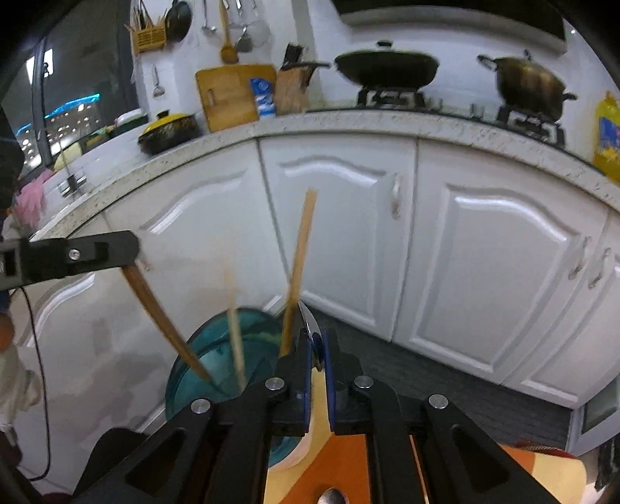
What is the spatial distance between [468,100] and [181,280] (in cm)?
115.1

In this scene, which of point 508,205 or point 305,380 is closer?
point 305,380

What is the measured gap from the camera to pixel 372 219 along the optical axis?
0.554 m

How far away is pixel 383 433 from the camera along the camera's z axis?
52 millimetres

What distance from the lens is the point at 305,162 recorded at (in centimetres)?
56.4

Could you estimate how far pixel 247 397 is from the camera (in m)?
0.069

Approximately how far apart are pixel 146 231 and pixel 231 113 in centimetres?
60.7

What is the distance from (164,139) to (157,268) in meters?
0.493

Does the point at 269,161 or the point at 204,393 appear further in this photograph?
the point at 269,161

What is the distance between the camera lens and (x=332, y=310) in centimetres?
89.0

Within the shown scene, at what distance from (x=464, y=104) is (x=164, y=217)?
1065 millimetres

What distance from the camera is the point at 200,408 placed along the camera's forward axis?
0.061m

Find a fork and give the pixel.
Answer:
[162, 314]

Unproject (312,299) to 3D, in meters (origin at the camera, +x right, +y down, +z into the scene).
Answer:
(0.001, 0.095, 0.935)

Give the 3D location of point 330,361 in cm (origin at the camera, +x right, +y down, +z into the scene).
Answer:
(0.8, 3.5, 9.1)

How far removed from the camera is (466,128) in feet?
0.921

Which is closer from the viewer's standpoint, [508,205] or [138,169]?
[508,205]

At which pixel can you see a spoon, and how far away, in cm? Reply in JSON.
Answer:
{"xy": [310, 329], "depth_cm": 11.9}

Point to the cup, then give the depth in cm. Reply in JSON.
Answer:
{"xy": [217, 360], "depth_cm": 19.1}

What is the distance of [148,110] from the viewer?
0.665m
